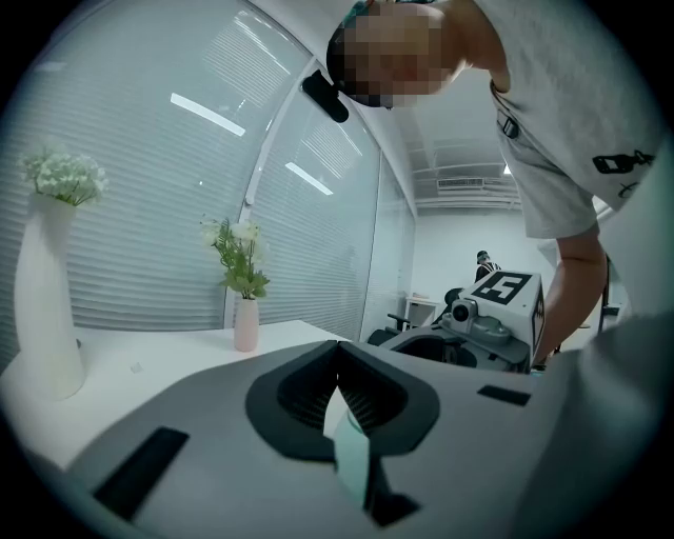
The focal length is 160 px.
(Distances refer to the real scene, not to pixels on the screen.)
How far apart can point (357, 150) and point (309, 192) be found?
72.2 centimetres

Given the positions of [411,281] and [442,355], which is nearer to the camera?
[442,355]

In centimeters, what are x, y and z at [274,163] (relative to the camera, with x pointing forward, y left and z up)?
(57.9, 26.5, 44.7)

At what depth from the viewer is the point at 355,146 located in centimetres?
107.0

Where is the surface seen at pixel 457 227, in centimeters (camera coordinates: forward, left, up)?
(298.8, -269.7, 90.3)

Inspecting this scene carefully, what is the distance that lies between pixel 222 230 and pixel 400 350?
15.36 inches

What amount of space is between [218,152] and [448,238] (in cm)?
392.1

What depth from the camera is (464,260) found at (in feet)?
9.226

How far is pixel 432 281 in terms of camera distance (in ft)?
10.034

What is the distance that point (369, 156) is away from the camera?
1264mm

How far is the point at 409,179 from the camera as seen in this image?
101.90 inches

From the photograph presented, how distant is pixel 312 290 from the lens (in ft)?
2.759

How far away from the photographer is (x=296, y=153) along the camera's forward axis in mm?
660

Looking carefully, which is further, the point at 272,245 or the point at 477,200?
the point at 477,200

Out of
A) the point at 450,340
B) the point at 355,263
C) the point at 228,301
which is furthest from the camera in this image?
the point at 355,263

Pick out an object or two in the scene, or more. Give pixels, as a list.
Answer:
- thin pale strip (352, 464)

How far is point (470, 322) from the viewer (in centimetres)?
13.3

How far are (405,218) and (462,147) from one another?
5.846ft
